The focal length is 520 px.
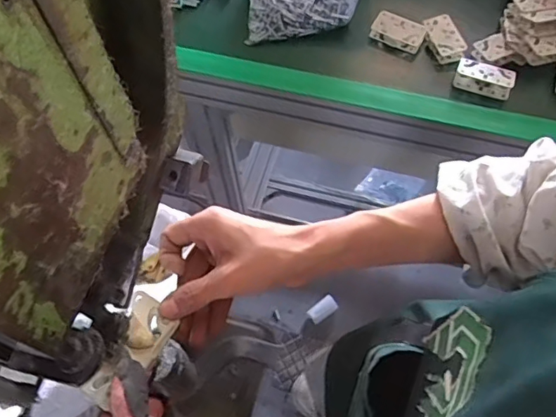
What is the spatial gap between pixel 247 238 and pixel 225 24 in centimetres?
58.1

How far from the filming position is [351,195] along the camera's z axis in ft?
4.742

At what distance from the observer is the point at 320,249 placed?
0.374 metres

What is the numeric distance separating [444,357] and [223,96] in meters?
0.572

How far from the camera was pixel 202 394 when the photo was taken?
1242 mm

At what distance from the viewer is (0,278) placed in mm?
155

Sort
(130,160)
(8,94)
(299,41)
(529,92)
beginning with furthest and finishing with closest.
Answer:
(299,41), (529,92), (130,160), (8,94)

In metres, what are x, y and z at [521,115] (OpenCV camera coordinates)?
(0.339, -0.131, 0.713)

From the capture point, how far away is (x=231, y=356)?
1.255 metres

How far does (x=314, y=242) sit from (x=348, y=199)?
1093mm

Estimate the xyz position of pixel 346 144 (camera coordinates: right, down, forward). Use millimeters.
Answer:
(113, -107, 845)

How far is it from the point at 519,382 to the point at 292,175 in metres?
1.240

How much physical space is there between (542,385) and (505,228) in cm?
16.1

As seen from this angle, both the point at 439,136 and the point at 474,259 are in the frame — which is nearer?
the point at 474,259

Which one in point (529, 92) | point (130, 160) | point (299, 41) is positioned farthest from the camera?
point (299, 41)

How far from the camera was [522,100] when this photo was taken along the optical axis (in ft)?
2.381

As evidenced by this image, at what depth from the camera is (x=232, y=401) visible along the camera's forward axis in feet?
4.158

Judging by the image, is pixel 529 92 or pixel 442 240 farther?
pixel 529 92

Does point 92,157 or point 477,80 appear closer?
point 92,157

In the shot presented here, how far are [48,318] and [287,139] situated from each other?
29.51 inches

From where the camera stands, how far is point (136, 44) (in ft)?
0.777

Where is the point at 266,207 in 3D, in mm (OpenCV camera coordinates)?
(-33, -7, 1452)

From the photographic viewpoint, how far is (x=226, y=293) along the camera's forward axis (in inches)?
14.61
